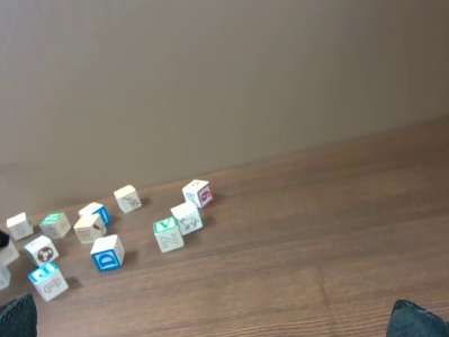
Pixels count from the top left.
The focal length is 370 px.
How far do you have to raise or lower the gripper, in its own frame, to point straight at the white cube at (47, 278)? Move the gripper 20.5 cm down.
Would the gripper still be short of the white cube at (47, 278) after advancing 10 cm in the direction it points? yes
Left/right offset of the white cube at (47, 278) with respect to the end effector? I'd say 19.3 cm to the left.
